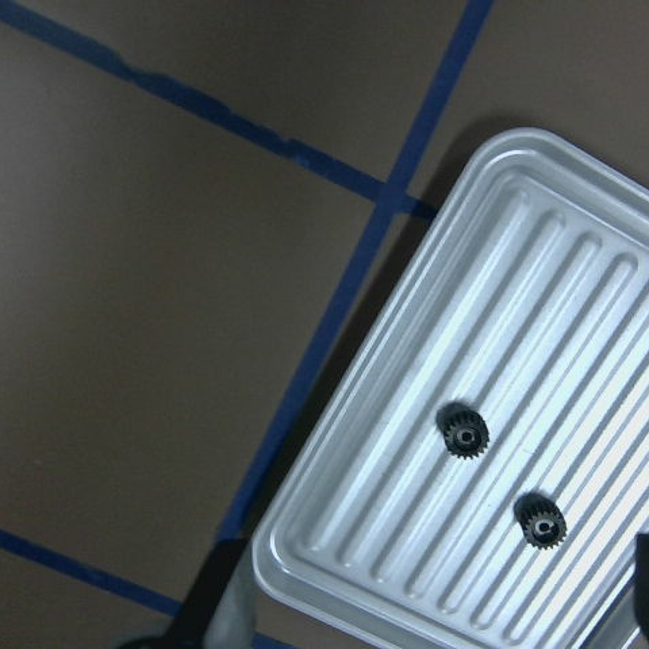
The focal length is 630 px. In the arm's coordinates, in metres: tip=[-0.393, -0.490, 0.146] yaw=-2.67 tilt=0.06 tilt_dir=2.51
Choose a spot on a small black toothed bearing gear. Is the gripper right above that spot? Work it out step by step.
Small black toothed bearing gear: pixel (464, 429)
Where the gripper would land: (410, 394)
Offset right in the image: about 0.025 m
Offset up in the image: about -0.015 m
Image right, in the arm's axes = (cos(yaw), sin(yaw)) = (cos(-2.67), sin(-2.67)) = (-0.891, -0.454)
Image up, in the arm's axes = (-sin(yaw), cos(yaw)) = (0.454, -0.891)
Move = offset right * image right + offset up * image up = 0.025 * (-0.891, -0.454) + (-0.015) * (0.454, -0.891) = (-0.029, 0.002) m
Target = tip + move = (-0.393, -0.490) + (-0.029, 0.002) = (-0.422, -0.488) m
Length of the move = sqrt((-0.029)^2 + 0.002^2) = 0.029 m
Lined up (within 0.02 m)? 0.029 >= 0.02, so no
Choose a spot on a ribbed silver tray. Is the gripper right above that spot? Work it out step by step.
Ribbed silver tray: pixel (636, 358)
Where the gripper would land: (410, 394)
Offset right in the image: about 0.109 m
Offset up in the image: about 0.015 m
Image right, in the arm's axes = (cos(yaw), sin(yaw)) = (cos(-2.67), sin(-2.67)) = (-0.891, -0.454)
Image up, in the arm's axes = (-sin(yaw), cos(yaw)) = (0.454, -0.891)
Move = offset right * image right + offset up * image up = 0.109 * (-0.891, -0.454) + 0.015 * (0.454, -0.891) = (-0.090, -0.063) m
Target = tip + move = (-0.393, -0.490) + (-0.090, -0.063) = (-0.483, -0.553) m
Length of the move = sqrt((-0.090)^2 + (-0.063)^2) = 0.110 m
Lined up (within 0.02 m)? 0.110 >= 0.02, so no
